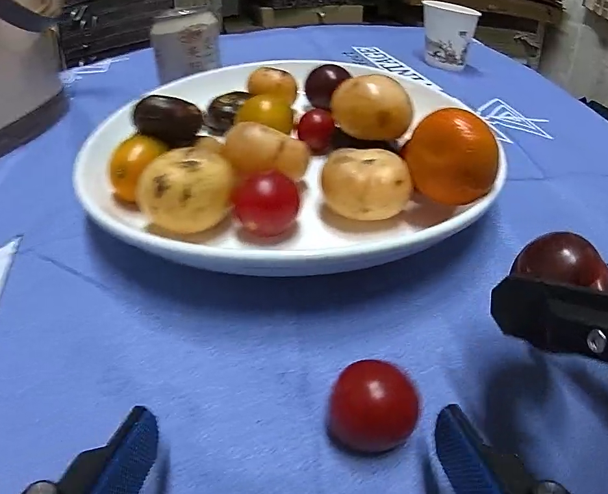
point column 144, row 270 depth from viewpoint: 189 mm
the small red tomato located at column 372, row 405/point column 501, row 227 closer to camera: The small red tomato located at column 372, row 405
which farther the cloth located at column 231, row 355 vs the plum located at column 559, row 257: The cloth
